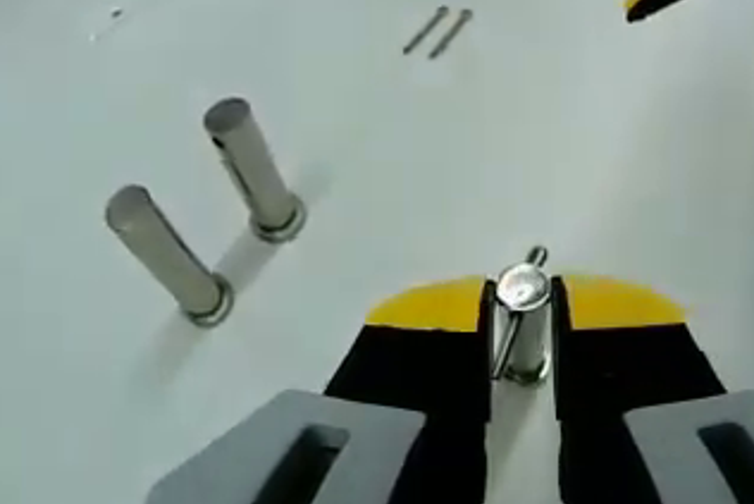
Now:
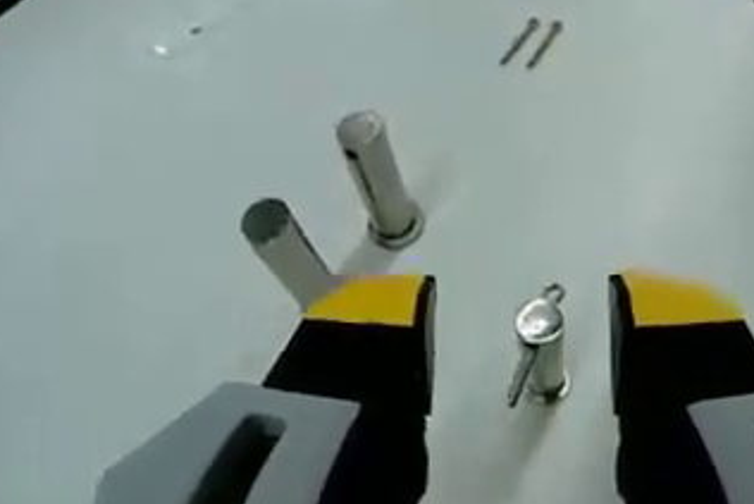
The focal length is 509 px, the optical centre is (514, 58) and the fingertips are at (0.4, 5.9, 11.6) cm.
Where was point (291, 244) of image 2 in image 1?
[157, 234]
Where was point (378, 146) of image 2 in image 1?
[247, 135]
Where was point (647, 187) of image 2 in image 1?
[547, 185]
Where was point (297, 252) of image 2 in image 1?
[164, 243]
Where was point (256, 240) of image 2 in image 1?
[119, 229]
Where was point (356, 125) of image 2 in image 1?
[223, 112]
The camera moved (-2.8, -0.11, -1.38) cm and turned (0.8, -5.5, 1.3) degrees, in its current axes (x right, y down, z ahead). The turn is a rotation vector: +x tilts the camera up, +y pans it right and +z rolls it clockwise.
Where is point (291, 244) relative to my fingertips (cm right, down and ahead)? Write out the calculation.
Same point in image 1: (157, 234)
Lens distortion: too large to triangulate
Depth by eye ≈ 15.5 cm
Right of the camera ≈ -7.7 cm
Down from the camera ≈ 6.4 cm
From the fingertips = (right, down, depth) - fingertips = (-7.7, 6.4, 15.5) - (0.4, 5.9, 11.6) = (-8.1, 0.5, 3.9) cm
Between the fingers? no
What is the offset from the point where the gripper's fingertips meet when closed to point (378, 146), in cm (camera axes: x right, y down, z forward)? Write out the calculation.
Same point in image 1: (247, 135)
Lens distortion: too large to triangulate
Depth by eye ≈ 18.7 cm
Right of the camera ≈ -5.2 cm
Down from the camera ≈ 3.4 cm
From the fingertips = (right, down, depth) - fingertips = (-5.2, 3.4, 18.7) - (0.4, 5.9, 11.6) = (-5.6, -2.5, 7.1) cm
Between the fingers? no
